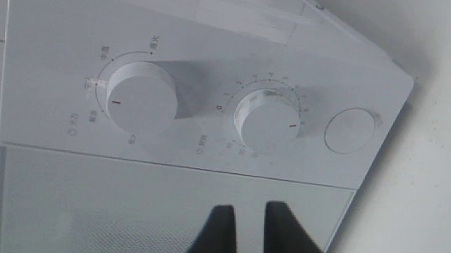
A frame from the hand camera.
To sit at the horizontal centre of the frame, the round button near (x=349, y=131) should move left.
direction to move the power dial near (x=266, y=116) to reach the round button, left or right: right
